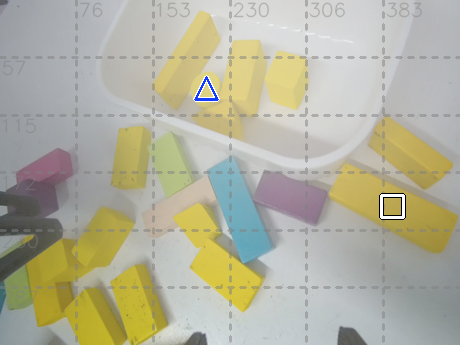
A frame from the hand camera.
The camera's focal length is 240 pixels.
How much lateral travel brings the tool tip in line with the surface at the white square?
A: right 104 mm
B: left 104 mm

A

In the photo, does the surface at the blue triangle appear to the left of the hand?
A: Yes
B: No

A

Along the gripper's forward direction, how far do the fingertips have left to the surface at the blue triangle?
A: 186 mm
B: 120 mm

A

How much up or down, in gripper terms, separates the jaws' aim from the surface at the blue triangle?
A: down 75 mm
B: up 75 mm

B

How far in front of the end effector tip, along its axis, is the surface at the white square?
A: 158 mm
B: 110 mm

B

